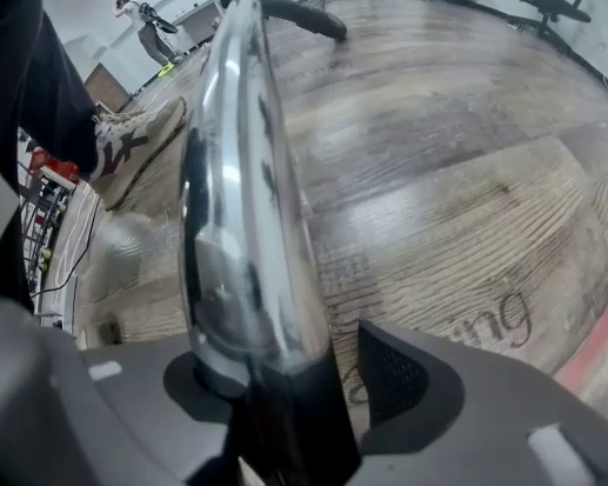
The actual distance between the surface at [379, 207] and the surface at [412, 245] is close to 4.2 centimetres.
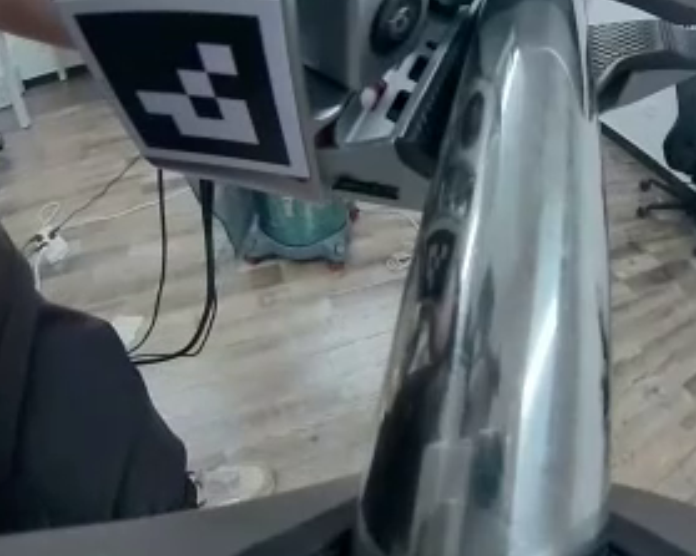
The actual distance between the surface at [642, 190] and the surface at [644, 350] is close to 133.7 centimetres.
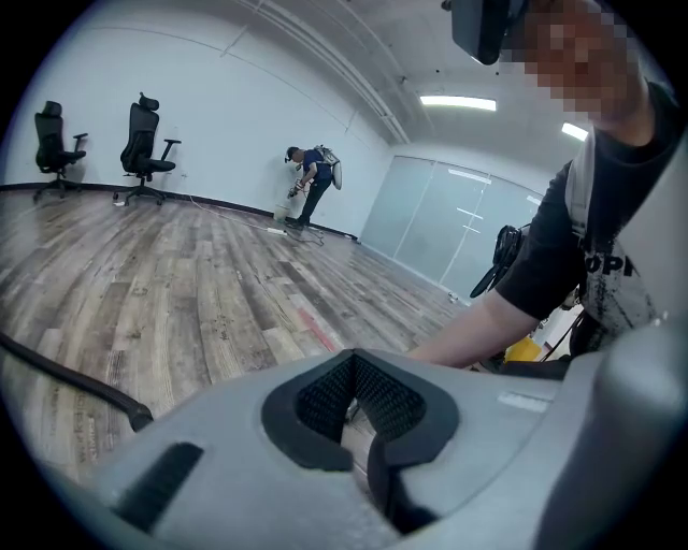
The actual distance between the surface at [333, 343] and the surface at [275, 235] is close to 142.8 centimetres.
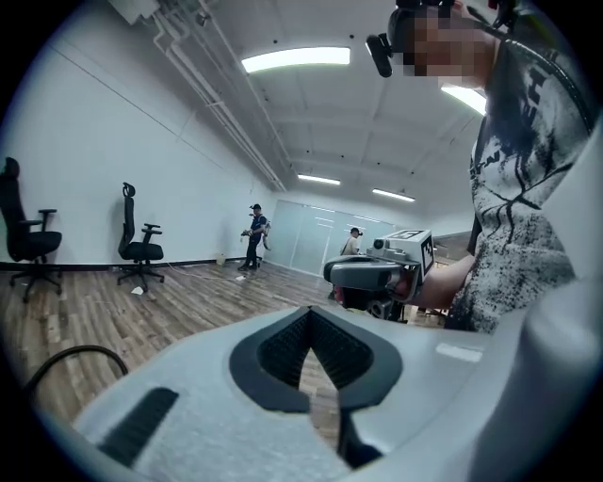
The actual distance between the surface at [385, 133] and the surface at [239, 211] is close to 406.1 centimetres.
